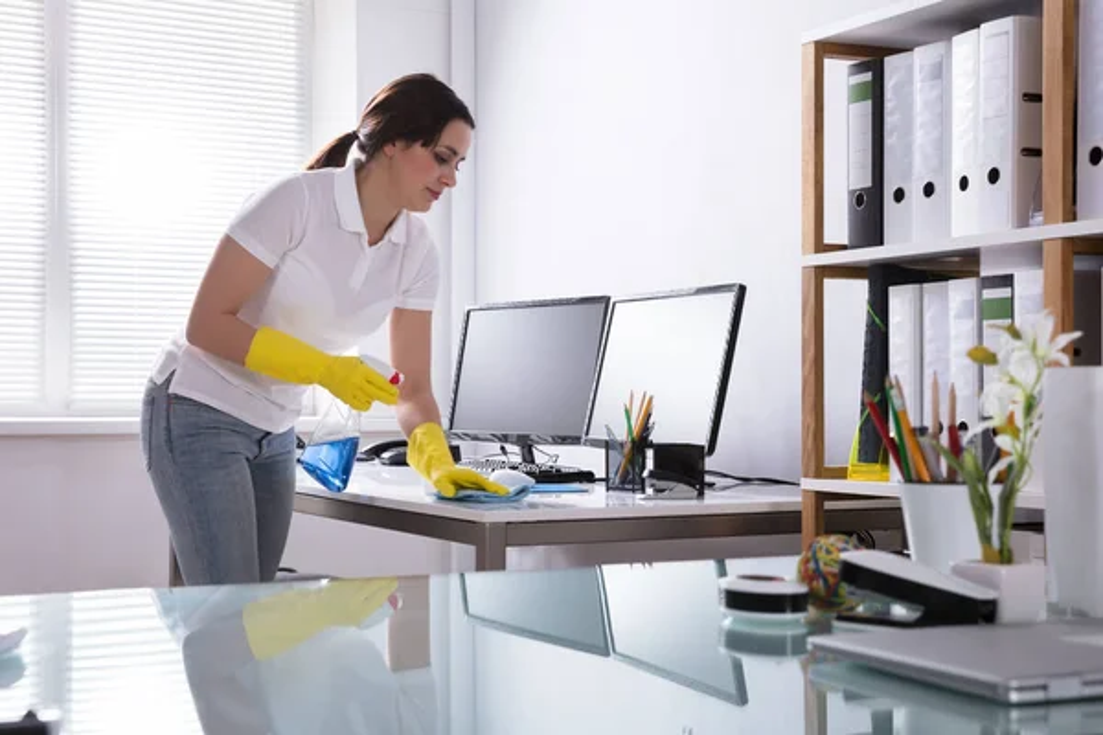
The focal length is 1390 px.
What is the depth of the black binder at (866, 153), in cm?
203.9
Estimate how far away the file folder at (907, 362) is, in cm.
201.2
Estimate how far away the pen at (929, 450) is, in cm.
111.1
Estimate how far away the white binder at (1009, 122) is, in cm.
178.2
